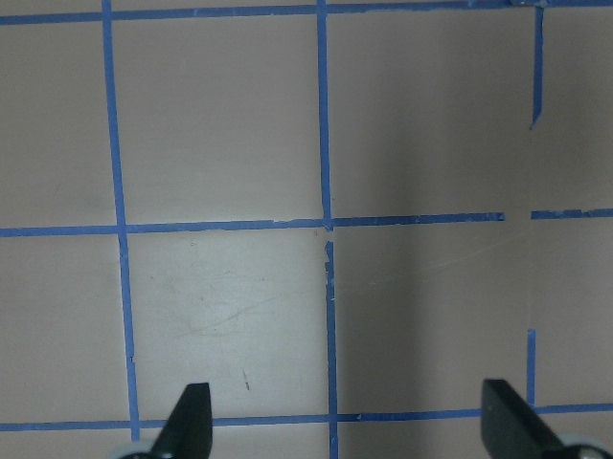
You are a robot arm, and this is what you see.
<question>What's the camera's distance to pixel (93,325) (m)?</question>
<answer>about 0.529 m</answer>
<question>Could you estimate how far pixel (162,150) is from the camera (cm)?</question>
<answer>about 50.8 cm</answer>
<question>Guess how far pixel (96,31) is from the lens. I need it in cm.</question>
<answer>about 49.5 cm</answer>
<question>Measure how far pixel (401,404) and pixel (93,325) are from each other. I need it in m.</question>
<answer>about 0.383 m</answer>
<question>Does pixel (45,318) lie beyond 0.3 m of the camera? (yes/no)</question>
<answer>yes</answer>
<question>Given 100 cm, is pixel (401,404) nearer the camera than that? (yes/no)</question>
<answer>yes</answer>
